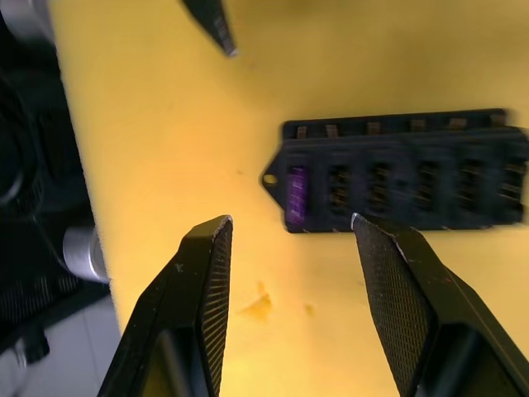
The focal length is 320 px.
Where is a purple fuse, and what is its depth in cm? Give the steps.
Position in the image: (295, 190)
Edges: (294, 223), (299, 166)
Size in pixels = √((299 − 294)² + (223 − 166)²) = 57 px
True size ≈ 2.1 cm
Distance from the camera = focal length × true size / size in pixels = 320 × 2.1 / 57 = 11.8 cm
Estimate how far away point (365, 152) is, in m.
0.108
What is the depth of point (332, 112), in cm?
12.4
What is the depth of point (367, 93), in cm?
12.1
